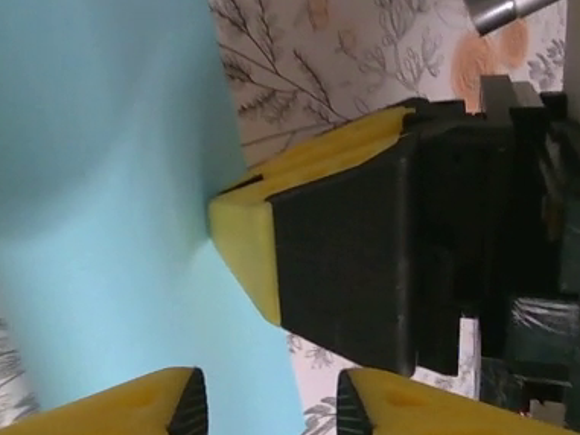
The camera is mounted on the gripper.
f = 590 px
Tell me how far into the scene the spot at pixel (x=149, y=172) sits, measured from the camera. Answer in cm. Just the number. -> 16
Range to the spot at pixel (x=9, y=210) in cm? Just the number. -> 14
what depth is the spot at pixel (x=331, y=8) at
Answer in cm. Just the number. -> 21
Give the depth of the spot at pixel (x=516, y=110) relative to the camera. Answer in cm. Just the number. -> 15
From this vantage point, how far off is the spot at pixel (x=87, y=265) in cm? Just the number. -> 15
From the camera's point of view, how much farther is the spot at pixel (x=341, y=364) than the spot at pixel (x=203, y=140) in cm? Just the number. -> 7
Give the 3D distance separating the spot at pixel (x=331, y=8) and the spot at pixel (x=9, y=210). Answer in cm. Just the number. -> 13
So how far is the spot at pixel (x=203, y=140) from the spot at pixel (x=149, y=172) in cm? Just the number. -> 2
